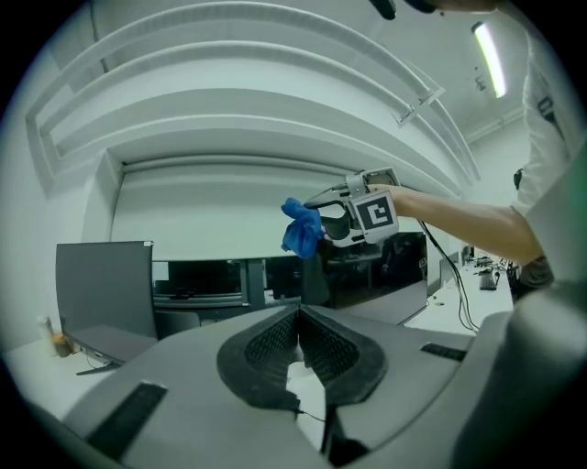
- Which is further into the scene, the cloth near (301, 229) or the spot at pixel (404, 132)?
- Comparing the cloth near (301, 229) with the spot at pixel (404, 132), the object at greater depth is the spot at pixel (404, 132).
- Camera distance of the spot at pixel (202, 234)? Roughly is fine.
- The range from the camera to the spot at pixel (202, 234) is 64 cm.
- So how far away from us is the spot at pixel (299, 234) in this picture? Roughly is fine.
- The spot at pixel (299, 234) lies at roughly 26 cm from the camera.
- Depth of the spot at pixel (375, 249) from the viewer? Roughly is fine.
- The spot at pixel (375, 249) is at a depth of 41 cm.
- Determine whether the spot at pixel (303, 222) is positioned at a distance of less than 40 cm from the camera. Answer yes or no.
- Yes
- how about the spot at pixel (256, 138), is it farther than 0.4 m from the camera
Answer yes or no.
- Yes
